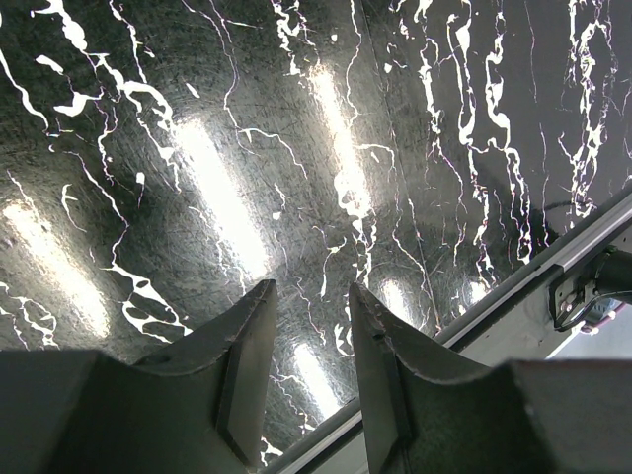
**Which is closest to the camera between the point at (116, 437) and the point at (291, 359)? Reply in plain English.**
Of the two, the point at (116, 437) and the point at (291, 359), the one nearest the camera is the point at (116, 437).

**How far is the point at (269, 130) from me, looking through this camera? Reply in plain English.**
The estimated depth of the point at (269, 130) from the camera is 9.9in.

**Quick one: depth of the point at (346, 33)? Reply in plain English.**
Along the camera's viewing axis, the point at (346, 33) is 10.2in out.

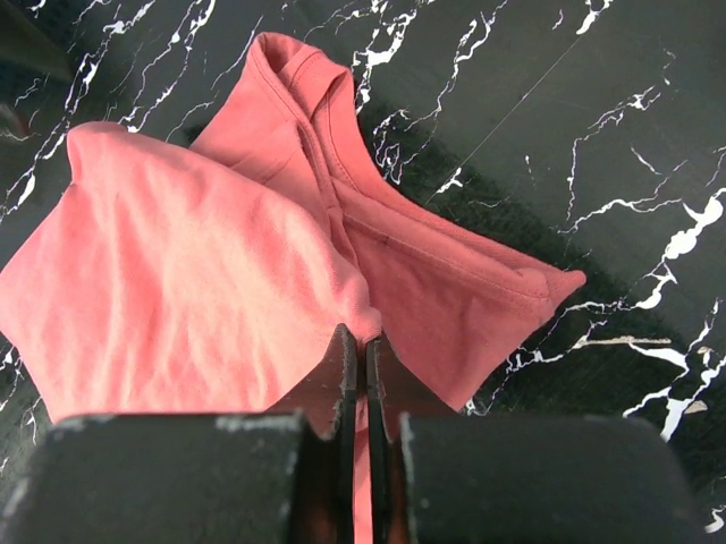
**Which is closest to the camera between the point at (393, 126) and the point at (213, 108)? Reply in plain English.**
Of the two, the point at (393, 126) and the point at (213, 108), the one nearest the camera is the point at (393, 126).

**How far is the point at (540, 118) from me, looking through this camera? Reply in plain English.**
The estimated depth of the point at (540, 118) from the camera is 8.0in.

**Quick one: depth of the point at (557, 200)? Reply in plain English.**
Along the camera's viewing axis, the point at (557, 200) is 7.8in out.

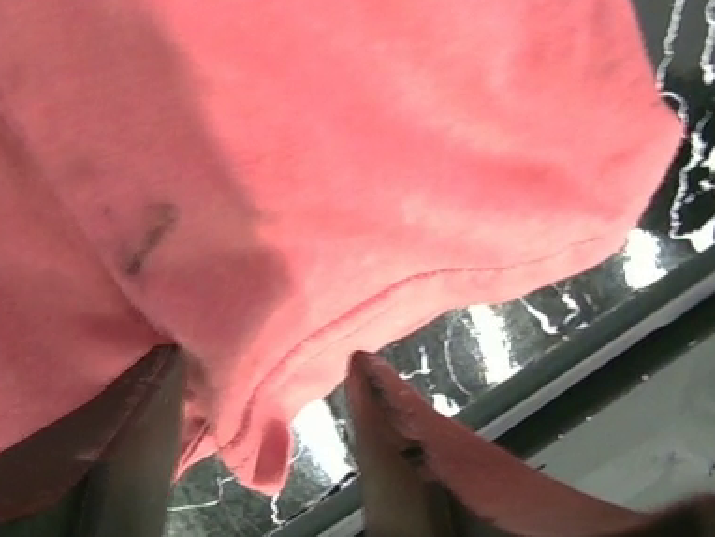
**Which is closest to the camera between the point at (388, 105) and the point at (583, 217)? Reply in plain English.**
Of the two, the point at (388, 105) and the point at (583, 217), the one nearest the camera is the point at (388, 105).

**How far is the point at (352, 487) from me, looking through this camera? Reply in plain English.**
The estimated depth of the point at (352, 487) from the camera is 9.0in.

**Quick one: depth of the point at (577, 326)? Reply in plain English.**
Along the camera's viewing axis, the point at (577, 326) is 9.7in out.

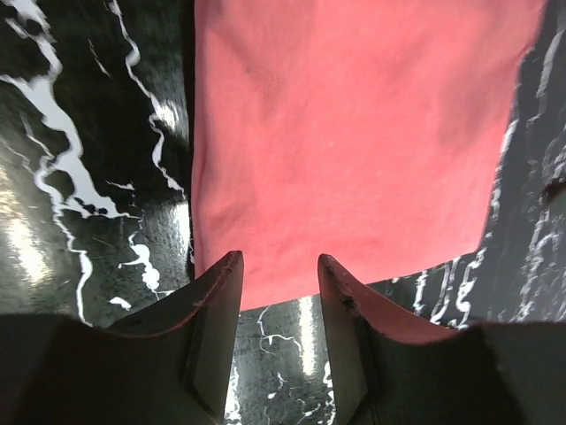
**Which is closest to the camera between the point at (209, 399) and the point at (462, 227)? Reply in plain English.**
Of the two, the point at (209, 399) and the point at (462, 227), the one nearest the camera is the point at (209, 399).

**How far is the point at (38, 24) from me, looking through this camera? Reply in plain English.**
The estimated depth of the point at (38, 24) from the camera is 4.8in.

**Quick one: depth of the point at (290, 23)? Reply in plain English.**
Along the camera's viewing axis, the point at (290, 23) is 6.3in out.

